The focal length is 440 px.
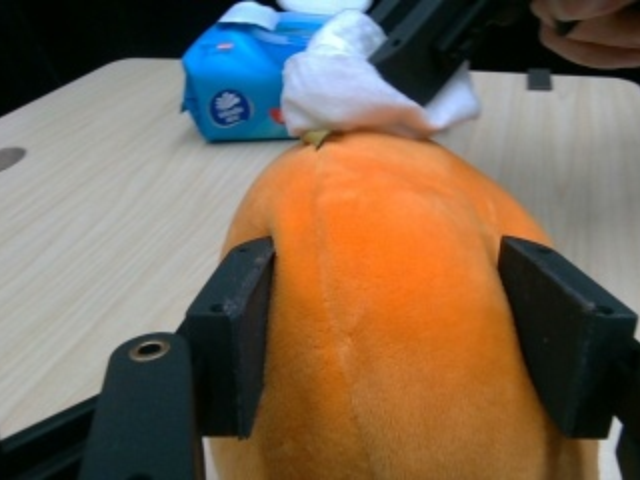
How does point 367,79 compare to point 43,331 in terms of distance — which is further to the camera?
point 43,331

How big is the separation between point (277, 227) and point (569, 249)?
197 millimetres

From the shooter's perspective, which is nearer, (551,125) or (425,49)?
(425,49)

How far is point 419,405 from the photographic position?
0.232ft

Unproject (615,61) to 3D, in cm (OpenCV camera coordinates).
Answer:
(13.1, -8.0, 18.3)

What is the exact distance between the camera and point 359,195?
0.092 m

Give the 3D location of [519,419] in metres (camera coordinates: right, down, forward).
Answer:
(0.035, 0.031, 0.073)

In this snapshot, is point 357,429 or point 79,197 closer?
point 357,429

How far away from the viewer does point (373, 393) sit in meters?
0.072

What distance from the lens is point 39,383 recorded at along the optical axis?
0.209 metres

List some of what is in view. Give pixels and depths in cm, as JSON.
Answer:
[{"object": "plush toy", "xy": [397, 301], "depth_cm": 8.0}, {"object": "wipe", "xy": [347, 85], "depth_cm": 12.4}]

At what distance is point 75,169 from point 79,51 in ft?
3.938

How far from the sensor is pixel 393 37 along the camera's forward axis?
0.127 m

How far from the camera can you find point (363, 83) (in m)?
0.124

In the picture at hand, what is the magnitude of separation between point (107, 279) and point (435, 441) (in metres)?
0.236

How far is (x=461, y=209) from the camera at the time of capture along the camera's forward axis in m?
0.099

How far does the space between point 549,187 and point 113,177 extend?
1.039 ft

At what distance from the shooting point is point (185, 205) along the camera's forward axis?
0.305 meters
